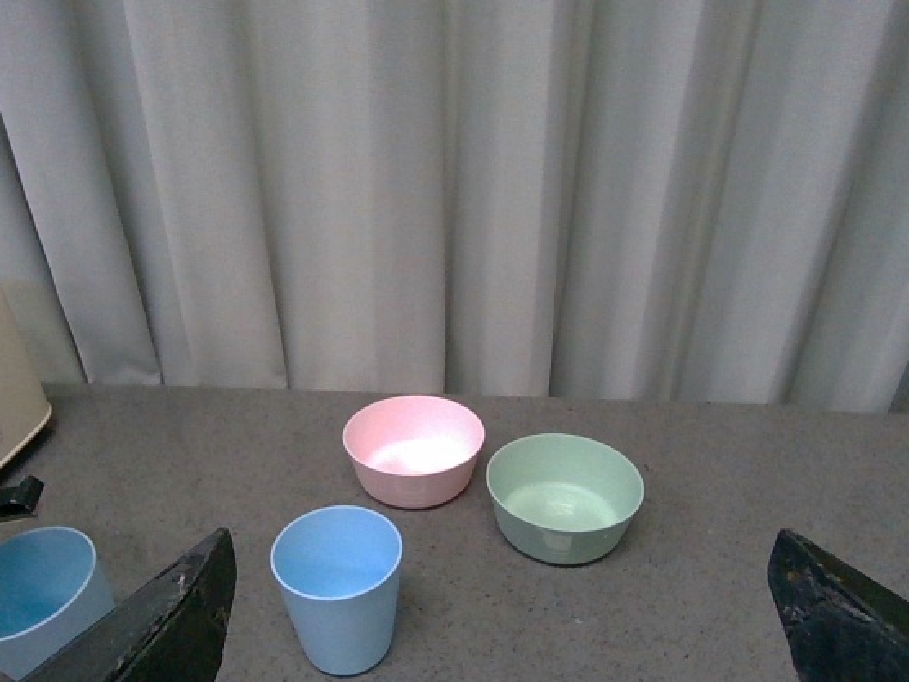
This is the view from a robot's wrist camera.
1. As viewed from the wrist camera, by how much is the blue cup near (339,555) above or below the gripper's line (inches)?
down by 9.1 inches
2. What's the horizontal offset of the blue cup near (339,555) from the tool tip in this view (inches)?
left by 2.8 inches
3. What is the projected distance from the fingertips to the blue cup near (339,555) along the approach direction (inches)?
9.6 inches
